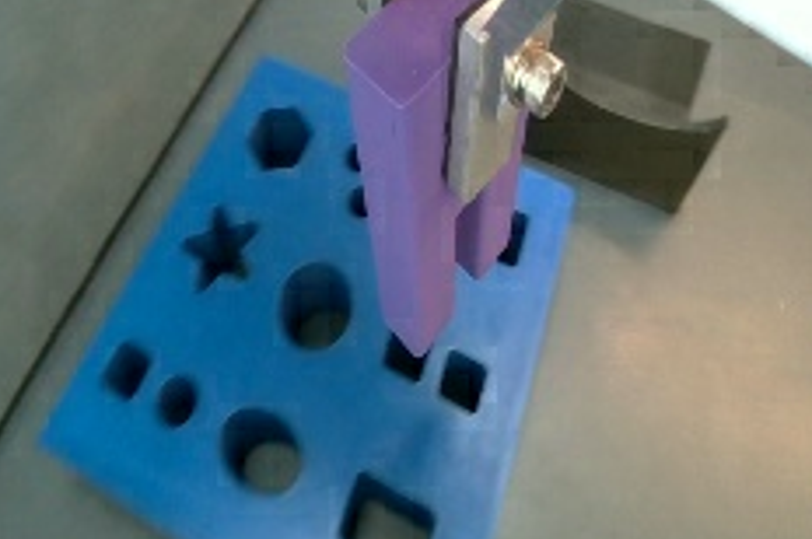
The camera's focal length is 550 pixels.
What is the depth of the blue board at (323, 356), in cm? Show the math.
Real size ≈ 22.7 cm
Opposite edges: (140, 265), (513, 451)
Apparent size = √((513 - 140)² + (451 - 265)²) = 417 px
Depth = focal length × real size / apparent size = 550 × 22.7 / 417 = 29.9 cm
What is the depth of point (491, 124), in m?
0.137
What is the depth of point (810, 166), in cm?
41.7
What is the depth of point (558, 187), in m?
0.348
